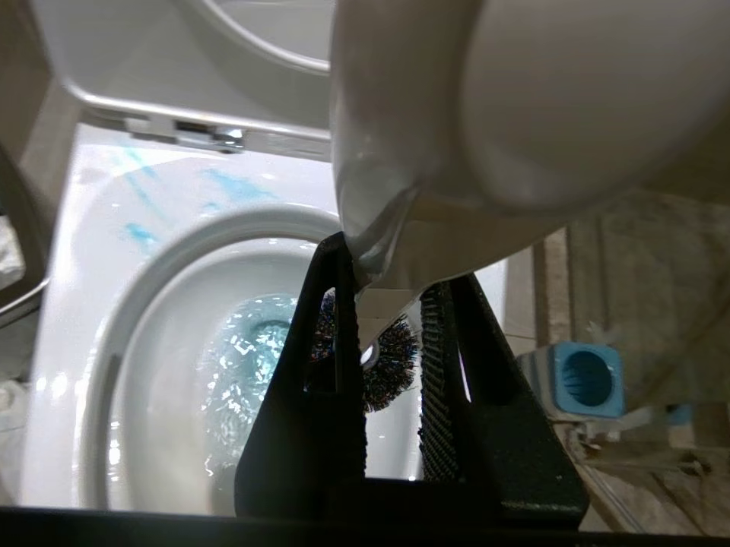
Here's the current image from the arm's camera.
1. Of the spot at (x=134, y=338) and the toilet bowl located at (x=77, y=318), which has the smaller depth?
the toilet bowl located at (x=77, y=318)
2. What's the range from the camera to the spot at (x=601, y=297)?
approx. 94.9 centimetres
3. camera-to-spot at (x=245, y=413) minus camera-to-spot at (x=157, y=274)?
approx. 12.2 centimetres
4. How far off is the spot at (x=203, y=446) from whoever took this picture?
approx. 50.2 centimetres
